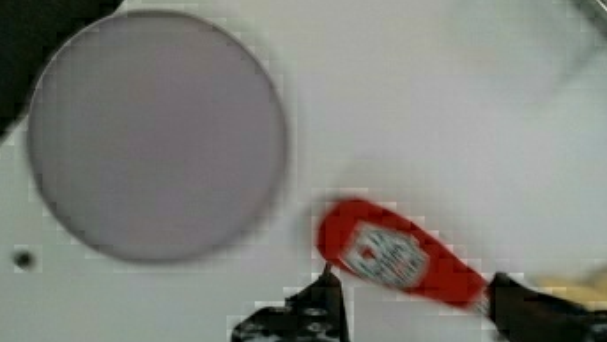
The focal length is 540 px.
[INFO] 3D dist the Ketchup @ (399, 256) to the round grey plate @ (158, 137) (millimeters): 249
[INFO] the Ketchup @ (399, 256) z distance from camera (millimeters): 514
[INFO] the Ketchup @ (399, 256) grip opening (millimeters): 64
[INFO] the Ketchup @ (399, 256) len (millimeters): 164
